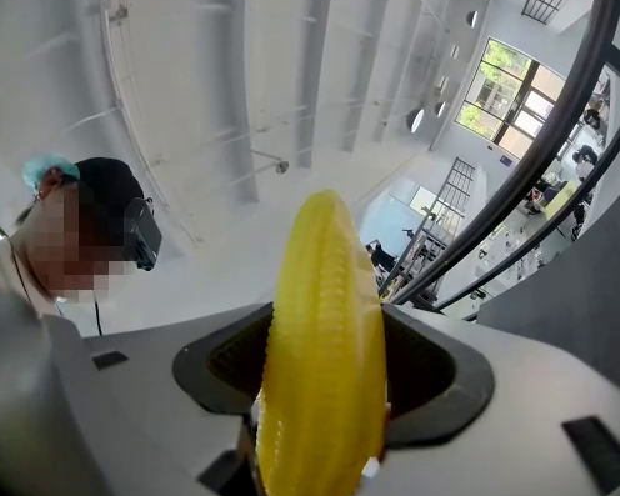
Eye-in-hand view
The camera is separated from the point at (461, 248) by 0.578 metres.
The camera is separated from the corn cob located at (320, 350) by 0.064 metres.
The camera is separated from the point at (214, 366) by 0.053 metres.
